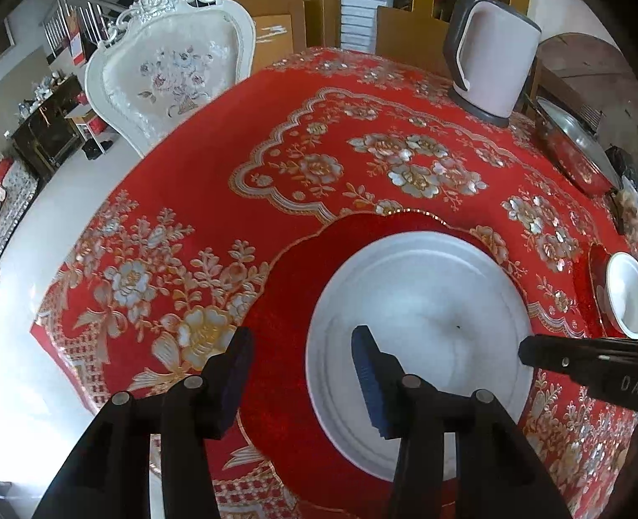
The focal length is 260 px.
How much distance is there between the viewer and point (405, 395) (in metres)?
0.070

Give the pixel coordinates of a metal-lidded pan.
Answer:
[573, 146]

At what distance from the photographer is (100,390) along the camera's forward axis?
5.69 inches

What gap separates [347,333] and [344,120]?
0.290 metres

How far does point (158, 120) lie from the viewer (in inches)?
21.31

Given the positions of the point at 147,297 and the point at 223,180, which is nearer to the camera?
the point at 147,297

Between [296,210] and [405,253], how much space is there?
0.384 feet

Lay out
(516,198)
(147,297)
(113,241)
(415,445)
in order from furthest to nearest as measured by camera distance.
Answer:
1. (516,198)
2. (113,241)
3. (147,297)
4. (415,445)

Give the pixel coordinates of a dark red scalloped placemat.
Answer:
(285, 309)

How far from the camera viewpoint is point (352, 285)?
14.3 centimetres

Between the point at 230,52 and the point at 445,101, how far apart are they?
1.903ft

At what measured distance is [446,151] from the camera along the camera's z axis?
11.33 inches

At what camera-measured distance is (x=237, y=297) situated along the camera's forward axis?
0.193 m

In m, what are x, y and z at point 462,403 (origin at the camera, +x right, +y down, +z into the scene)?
(0.048, 0.046, 0.065)

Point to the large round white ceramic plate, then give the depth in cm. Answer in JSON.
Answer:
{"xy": [423, 326], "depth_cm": 15.9}

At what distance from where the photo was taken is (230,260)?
0.208m

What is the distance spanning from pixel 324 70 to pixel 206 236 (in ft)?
1.396

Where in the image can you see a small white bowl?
(627, 294)

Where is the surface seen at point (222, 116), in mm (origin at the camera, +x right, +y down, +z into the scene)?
(-142, -218, 326)

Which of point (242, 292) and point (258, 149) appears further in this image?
point (258, 149)

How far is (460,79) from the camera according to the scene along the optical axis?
312mm

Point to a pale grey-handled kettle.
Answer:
(494, 54)
